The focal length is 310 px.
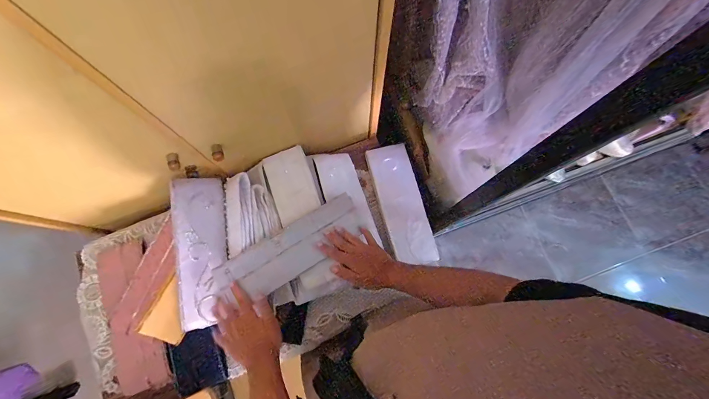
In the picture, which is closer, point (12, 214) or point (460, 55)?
point (460, 55)

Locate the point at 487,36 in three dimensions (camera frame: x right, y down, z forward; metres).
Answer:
(0.200, -0.244, 0.459)

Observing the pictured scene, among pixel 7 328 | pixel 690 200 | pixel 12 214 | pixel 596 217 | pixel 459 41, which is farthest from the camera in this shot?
pixel 7 328

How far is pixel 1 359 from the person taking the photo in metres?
0.778

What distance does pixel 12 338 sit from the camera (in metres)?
0.811

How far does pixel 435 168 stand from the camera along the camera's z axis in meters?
0.726

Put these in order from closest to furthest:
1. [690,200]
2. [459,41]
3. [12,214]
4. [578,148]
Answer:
[690,200] → [578,148] → [459,41] → [12,214]

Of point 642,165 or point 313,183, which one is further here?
point 313,183

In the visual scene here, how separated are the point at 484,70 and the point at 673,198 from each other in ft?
1.051

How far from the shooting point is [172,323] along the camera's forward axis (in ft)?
2.000

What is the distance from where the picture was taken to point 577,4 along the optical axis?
1.184 ft

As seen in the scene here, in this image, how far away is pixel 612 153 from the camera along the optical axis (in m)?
0.277

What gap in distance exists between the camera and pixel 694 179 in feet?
0.769

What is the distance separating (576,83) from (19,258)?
4.492ft

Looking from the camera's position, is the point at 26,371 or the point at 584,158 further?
the point at 26,371

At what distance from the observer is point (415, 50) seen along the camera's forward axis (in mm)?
598

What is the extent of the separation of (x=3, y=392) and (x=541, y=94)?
4.443ft

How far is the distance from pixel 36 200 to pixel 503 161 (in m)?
0.946

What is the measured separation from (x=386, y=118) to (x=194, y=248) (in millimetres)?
506

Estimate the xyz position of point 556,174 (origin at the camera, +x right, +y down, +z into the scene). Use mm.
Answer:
(239, -30, 362)

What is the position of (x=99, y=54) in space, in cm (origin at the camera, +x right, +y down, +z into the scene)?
(-42.3, -24.0, 50.8)

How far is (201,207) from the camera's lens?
618 mm
